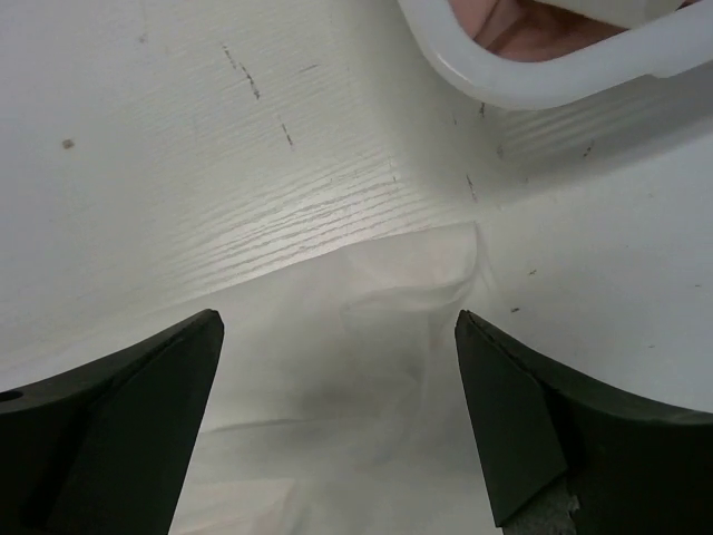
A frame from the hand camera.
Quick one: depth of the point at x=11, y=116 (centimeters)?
24.8
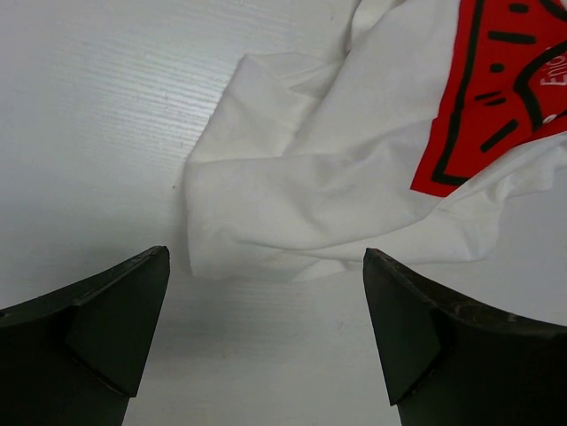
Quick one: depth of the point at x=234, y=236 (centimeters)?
21.6
